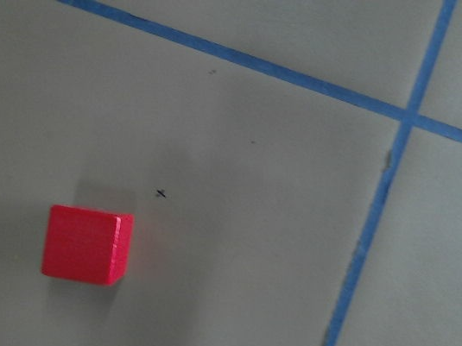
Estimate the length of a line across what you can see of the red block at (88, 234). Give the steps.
Real size ≈ 5.0 cm
Opposite edges: (81, 281), (93, 209)
Size in pixels = √((93 − 81)² + (281 − 209)²) = 73 px
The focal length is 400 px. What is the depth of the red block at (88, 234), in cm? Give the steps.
Depth = focal length × real size ÷ size in pixels = 400 × 5.0 ÷ 73 = 27.4 cm
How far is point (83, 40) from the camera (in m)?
0.325
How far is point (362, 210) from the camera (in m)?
0.320
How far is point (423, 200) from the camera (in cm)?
31.9
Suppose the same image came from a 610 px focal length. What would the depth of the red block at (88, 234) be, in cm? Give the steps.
Depth = focal length × real size ÷ size in pixels = 610 × 5.0 ÷ 73 = 41.8 cm
